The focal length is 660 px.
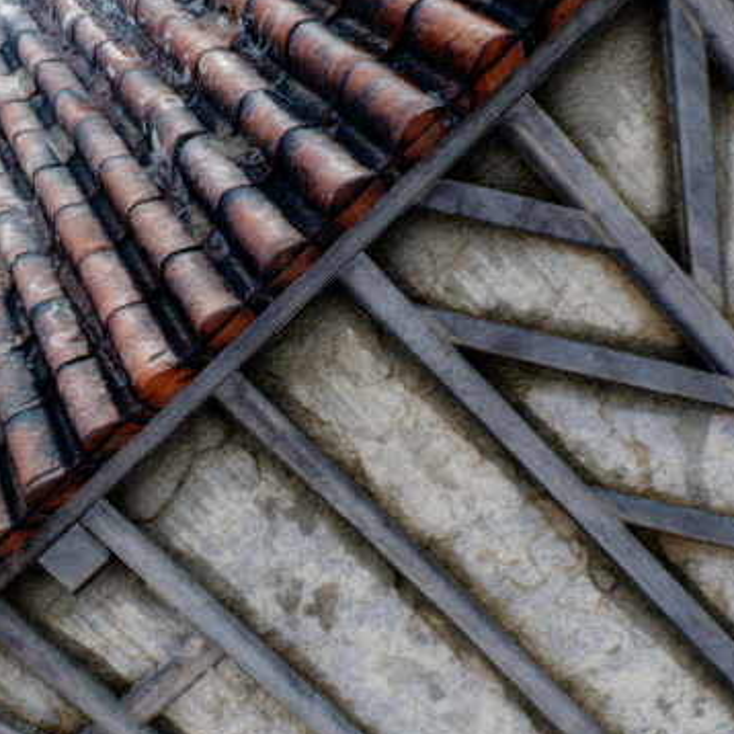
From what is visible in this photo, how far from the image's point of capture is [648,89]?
1.51 meters

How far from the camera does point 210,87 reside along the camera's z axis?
5.19 feet

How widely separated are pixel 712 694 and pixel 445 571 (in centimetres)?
79

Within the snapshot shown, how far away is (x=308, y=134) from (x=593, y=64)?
0.63 m

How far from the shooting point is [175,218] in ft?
4.99

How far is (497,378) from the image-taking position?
1.64m

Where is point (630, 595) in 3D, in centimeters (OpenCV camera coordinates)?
(64, 58, 184)

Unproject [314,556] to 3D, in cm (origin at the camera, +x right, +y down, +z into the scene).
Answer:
(-15, 48, 171)

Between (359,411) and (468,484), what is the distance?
0.33m

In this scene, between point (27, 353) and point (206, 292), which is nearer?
point (206, 292)

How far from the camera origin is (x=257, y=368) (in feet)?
5.11

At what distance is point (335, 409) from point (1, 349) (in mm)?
889

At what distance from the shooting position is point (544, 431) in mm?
1692

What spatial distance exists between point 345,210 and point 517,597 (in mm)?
1103

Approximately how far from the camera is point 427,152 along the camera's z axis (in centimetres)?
139

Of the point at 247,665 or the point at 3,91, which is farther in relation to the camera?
the point at 3,91

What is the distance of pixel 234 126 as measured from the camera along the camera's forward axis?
1540 millimetres

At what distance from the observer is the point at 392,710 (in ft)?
6.08

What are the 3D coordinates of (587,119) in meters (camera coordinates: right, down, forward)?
(0.46, -0.54, 1.51)

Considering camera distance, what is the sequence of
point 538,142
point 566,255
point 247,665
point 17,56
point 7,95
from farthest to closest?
point 17,56, point 7,95, point 247,665, point 566,255, point 538,142

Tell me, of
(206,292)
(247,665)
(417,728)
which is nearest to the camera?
(206,292)

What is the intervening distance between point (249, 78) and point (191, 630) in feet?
4.66
